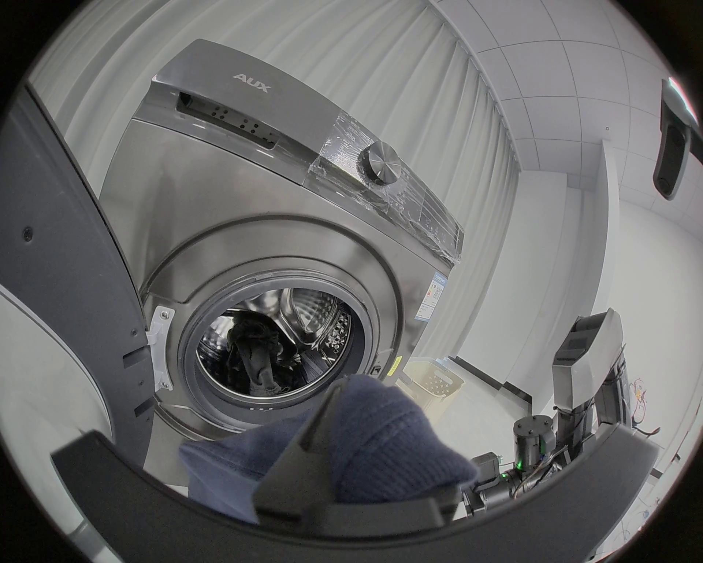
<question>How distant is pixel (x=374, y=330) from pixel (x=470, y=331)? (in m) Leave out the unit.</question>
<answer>2.275</answer>
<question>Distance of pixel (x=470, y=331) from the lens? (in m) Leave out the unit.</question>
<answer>2.041</answer>
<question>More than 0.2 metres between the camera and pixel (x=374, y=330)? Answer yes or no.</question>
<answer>yes</answer>
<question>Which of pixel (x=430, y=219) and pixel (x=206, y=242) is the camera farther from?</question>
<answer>pixel (x=430, y=219)</answer>
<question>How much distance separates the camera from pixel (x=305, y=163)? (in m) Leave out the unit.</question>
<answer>0.188</answer>
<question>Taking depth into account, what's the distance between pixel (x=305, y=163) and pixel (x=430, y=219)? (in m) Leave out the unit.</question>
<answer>0.234</answer>
